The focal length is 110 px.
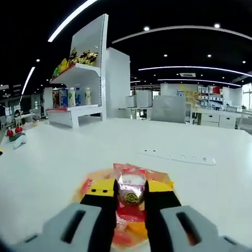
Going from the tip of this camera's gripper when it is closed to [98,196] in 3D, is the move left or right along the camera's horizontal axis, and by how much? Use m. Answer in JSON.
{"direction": "left", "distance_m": 0.037}

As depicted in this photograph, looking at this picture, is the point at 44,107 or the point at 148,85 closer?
the point at 148,85

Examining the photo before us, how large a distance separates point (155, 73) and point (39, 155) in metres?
5.68

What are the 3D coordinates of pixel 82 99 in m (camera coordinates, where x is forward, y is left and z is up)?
(1.071, 0.452, 0.276)

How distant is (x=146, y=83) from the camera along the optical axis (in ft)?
16.73

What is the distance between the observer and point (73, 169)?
303mm

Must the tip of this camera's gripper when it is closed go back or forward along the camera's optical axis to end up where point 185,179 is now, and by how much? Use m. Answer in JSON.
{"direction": "forward", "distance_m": 0.111}

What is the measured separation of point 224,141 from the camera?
0.41 meters

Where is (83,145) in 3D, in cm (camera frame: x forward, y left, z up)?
(49.4, 20.4, -9.3)

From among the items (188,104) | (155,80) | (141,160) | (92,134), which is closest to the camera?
(141,160)

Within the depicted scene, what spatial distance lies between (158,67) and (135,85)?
1445 mm

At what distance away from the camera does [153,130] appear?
693 millimetres

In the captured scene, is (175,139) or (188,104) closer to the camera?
(175,139)

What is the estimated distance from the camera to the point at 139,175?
0.11 m

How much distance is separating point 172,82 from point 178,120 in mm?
4933

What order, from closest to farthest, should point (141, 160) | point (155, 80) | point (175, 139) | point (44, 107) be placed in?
1. point (141, 160)
2. point (175, 139)
3. point (155, 80)
4. point (44, 107)

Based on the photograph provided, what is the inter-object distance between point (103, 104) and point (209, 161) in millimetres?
983

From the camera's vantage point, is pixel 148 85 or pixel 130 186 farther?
pixel 148 85

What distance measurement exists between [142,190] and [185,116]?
4.382ft

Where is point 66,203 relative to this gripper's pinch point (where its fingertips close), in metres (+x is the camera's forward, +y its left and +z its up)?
(0.042, 0.147, -0.111)

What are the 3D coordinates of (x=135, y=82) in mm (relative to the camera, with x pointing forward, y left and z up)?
(5116, -462, 2119)

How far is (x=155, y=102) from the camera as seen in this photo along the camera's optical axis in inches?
55.81

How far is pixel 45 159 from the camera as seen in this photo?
0.35 metres

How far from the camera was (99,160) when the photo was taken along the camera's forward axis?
1.216 ft

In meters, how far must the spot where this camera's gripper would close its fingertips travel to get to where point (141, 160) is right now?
0.25

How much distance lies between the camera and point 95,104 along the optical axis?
1.01 metres

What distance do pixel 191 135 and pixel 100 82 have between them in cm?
90.1
